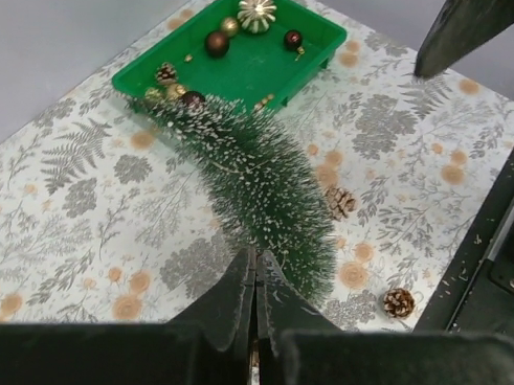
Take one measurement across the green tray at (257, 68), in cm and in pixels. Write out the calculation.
Actual size ≈ 20.0 cm
Edges: (197, 14), (260, 99)
Size in the image = sqrt((260 - 197)^2 + (99 - 14)^2) = 106 px
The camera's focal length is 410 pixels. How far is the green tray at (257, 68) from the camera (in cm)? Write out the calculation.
Depth = focal length * actual size / size in the image = 410 * 20.0 / 106 = 77.4 cm
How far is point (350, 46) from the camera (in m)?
0.826
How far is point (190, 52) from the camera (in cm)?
78.4
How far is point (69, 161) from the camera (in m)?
0.673
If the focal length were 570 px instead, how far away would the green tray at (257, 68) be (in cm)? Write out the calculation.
Depth = focal length * actual size / size in the image = 570 * 20.0 / 106 = 107.5 cm
